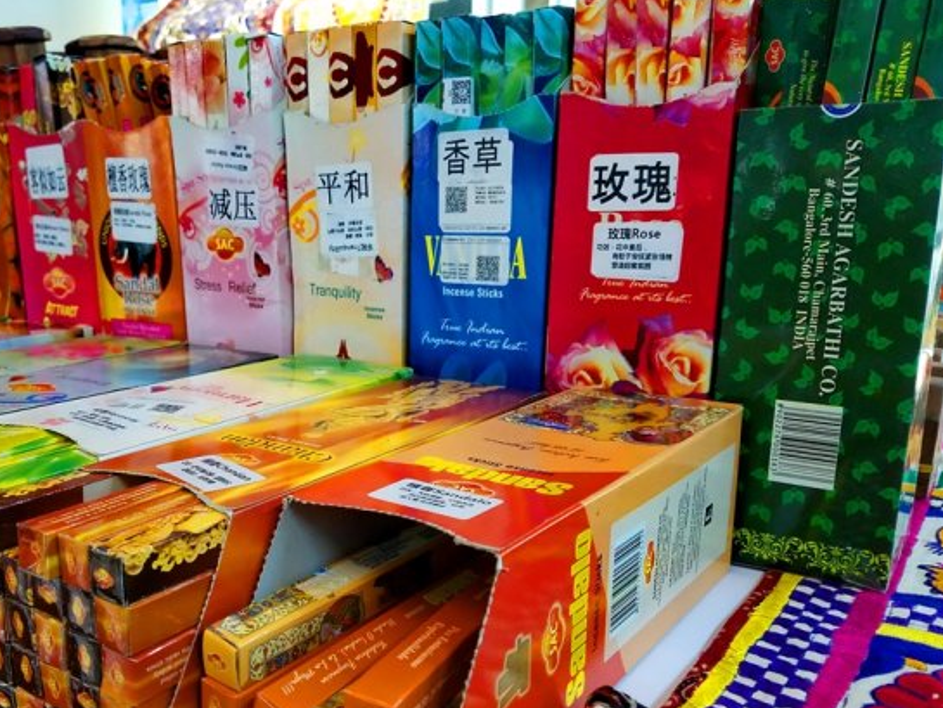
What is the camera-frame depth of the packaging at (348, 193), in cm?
53.4
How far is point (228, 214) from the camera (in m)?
0.534
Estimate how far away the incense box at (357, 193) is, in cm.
53.4
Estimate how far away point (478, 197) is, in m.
0.456
